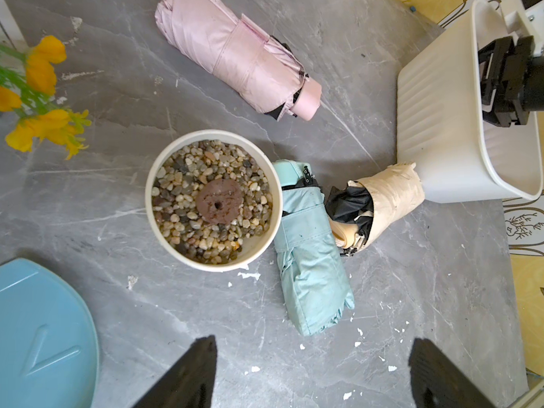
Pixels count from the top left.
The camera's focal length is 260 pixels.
Q1. Quick one: depth of the surface at x=187, y=216? Roughly is fine.
A1. 19cm.

Q2. What's the spatial distance between the surface at x=208, y=153 and the surface at x=490, y=218? Roughly is fine.
A2. 59cm.

Q3. the surface at x=464, y=286 or the surface at x=490, y=218 nearer to camera
A3. The surface at x=464, y=286.

